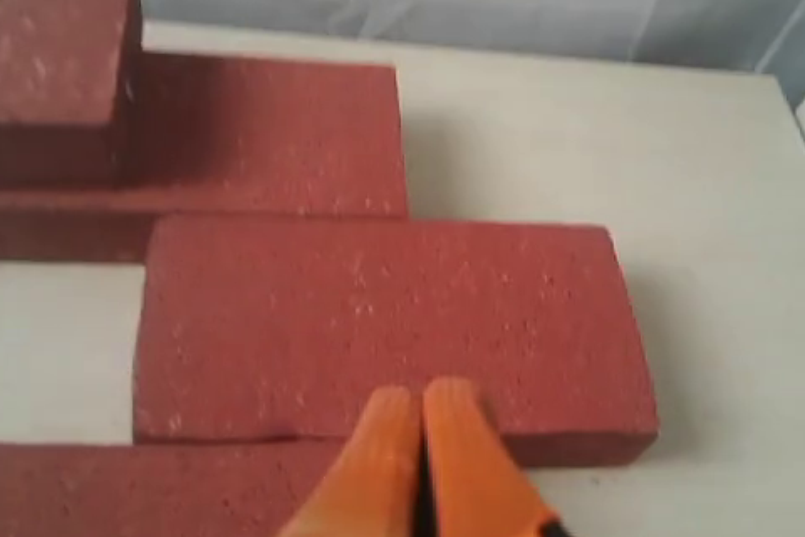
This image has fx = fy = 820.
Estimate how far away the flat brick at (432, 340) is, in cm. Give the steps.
Real size ≈ 23.2 cm
Opposite edges: (140, 330), (643, 348)
Apparent size = √((643 − 140)² + (348 − 330)²) = 503 px
Depth = focal length × real size ÷ apparent size = 820 × 23.2 ÷ 503 = 37.8 cm
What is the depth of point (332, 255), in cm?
40.0
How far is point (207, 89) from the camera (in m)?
0.450
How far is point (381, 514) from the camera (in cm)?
8.2
